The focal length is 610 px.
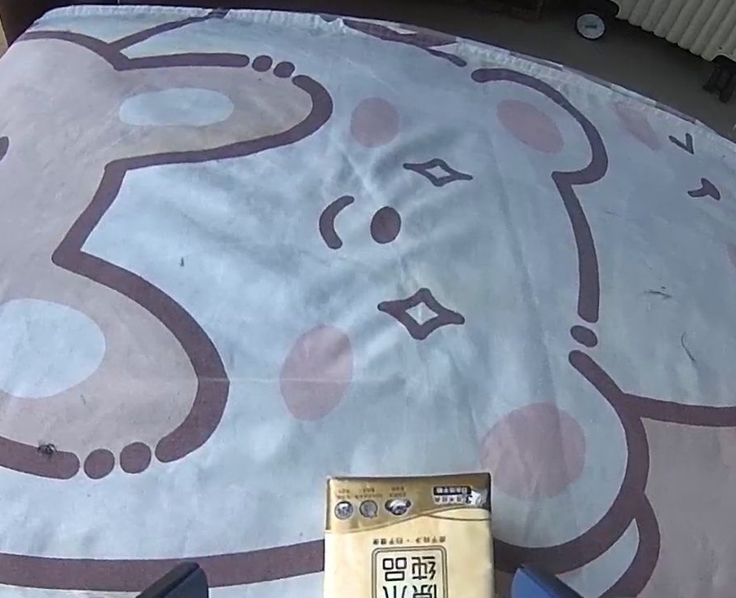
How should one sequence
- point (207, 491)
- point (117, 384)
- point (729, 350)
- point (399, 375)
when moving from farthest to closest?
point (729, 350) > point (399, 375) > point (117, 384) > point (207, 491)

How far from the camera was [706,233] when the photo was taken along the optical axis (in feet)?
1.208

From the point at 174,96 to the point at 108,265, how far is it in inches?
5.28

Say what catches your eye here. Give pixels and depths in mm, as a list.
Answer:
- yellow rectangular tissue pack (412, 595): 167 mm

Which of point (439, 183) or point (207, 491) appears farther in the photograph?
point (439, 183)

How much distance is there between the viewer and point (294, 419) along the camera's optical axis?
227mm

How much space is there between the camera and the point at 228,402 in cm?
22.7

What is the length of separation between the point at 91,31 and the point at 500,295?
0.334 m

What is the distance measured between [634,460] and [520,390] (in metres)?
0.062

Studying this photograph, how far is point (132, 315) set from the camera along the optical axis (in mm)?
245

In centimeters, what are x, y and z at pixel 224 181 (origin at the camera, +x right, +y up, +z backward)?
(-7.2, 6.2, -30.1)

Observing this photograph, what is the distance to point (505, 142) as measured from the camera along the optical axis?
1.205 ft

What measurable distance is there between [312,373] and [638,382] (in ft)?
0.517

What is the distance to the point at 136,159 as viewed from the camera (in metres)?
0.304

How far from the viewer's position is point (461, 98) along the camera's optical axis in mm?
382

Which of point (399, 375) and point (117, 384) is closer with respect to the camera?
point (117, 384)

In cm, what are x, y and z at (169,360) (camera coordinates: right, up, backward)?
(-8.0, -2.3, -23.5)

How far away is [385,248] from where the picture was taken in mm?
291
